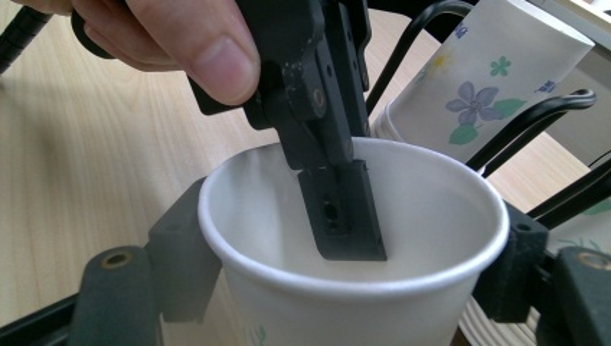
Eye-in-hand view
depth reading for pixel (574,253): 6.3 centimetres
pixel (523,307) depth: 7.2 centimetres
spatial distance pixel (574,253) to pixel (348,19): 9.9 centimetres
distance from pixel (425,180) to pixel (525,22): 9.6 centimetres
